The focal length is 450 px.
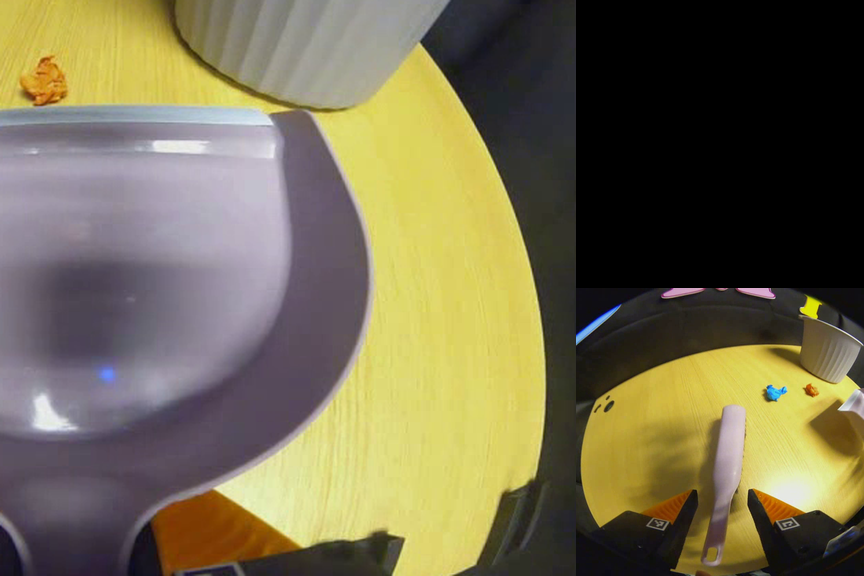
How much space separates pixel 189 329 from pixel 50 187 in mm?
83

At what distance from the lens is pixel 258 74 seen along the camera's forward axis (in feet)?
0.874

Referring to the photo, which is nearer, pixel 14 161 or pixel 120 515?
pixel 120 515

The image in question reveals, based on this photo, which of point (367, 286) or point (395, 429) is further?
point (395, 429)

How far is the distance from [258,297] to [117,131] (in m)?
0.092

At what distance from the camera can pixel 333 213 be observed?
173mm

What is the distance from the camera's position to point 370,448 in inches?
9.19

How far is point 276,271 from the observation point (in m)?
0.181

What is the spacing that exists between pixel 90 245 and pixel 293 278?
0.269 ft

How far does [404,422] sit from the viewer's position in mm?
247

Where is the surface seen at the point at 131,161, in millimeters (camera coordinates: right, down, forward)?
(-59, -57, 159)

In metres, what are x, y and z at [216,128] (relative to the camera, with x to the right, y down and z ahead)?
(-0.025, -0.074, 0.170)

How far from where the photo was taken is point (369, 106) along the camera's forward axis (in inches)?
12.95

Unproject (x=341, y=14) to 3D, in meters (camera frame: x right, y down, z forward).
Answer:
(0.052, -0.164, 0.205)

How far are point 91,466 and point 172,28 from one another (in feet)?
1.137

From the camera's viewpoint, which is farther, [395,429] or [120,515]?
[395,429]

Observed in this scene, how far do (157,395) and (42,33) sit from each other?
0.309 metres

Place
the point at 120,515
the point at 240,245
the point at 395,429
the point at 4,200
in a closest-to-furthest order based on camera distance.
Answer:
the point at 120,515 < the point at 4,200 < the point at 240,245 < the point at 395,429

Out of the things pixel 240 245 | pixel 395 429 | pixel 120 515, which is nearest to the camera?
pixel 120 515

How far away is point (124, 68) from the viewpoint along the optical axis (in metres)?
0.258

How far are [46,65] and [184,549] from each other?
11.45 inches

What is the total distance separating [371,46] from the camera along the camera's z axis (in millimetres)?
231

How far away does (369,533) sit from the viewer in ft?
0.715
